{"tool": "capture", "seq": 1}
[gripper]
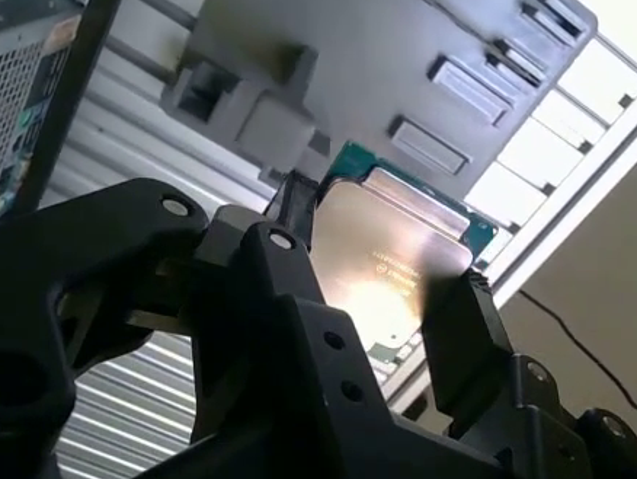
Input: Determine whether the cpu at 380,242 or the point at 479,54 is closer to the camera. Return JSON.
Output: {"answer": "cpu at 380,242"}
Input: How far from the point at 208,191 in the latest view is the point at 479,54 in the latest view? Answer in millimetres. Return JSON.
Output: {"answer_mm": 215}
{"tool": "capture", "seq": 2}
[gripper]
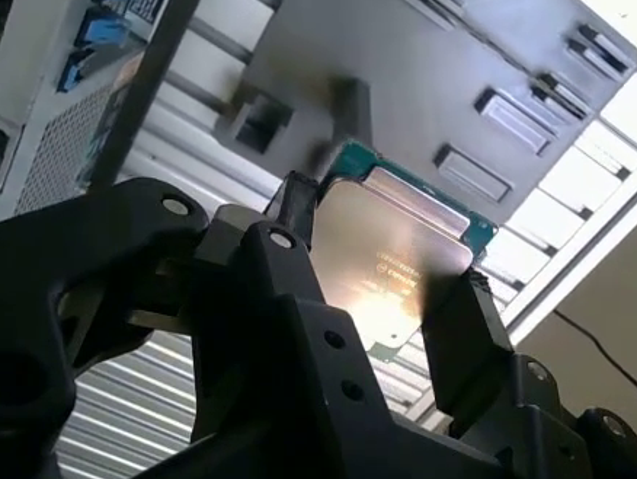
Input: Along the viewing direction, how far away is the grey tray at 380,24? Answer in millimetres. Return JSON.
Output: {"answer_mm": 371}
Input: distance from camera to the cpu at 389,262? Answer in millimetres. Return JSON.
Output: {"answer_mm": 144}
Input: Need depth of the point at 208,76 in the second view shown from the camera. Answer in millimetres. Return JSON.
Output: {"answer_mm": 398}
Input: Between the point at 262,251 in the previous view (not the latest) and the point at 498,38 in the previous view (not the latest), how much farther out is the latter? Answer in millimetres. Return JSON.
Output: {"answer_mm": 266}
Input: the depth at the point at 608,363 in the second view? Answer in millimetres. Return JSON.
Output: {"answer_mm": 1562}
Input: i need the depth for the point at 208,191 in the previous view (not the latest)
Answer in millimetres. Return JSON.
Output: {"answer_mm": 439}
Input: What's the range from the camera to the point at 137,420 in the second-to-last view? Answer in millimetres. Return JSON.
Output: {"answer_mm": 560}
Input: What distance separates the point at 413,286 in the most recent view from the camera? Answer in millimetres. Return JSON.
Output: {"answer_mm": 147}
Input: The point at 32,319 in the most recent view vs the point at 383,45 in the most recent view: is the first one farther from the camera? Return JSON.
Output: {"answer": false}
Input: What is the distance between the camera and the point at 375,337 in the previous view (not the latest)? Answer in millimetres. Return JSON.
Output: {"answer_mm": 153}
